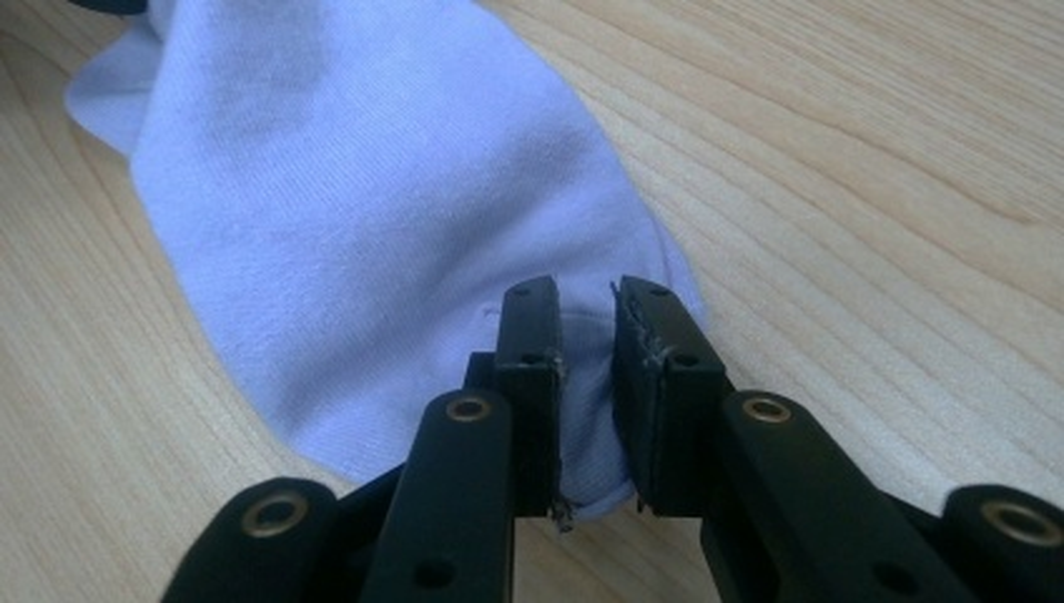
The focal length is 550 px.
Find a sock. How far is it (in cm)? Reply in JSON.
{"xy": [377, 174], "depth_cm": 10.7}
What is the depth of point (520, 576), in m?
0.10
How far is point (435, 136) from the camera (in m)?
0.11
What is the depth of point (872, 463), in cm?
10.3
